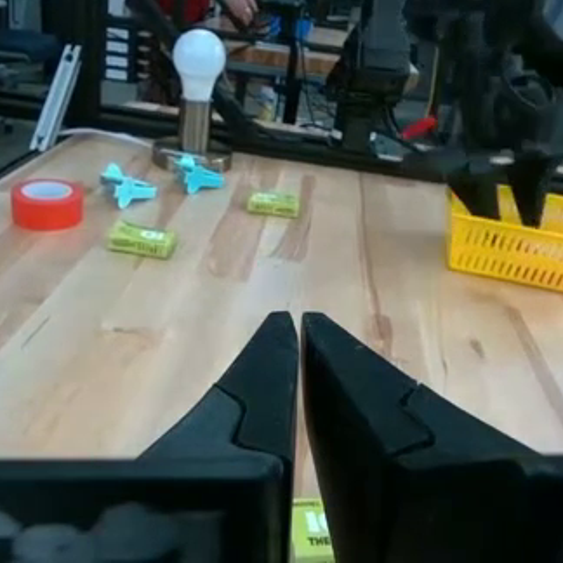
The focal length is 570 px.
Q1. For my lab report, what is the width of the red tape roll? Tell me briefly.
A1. 5.7 cm or so.

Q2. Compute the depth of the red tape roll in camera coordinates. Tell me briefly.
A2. Around 48.4 cm.

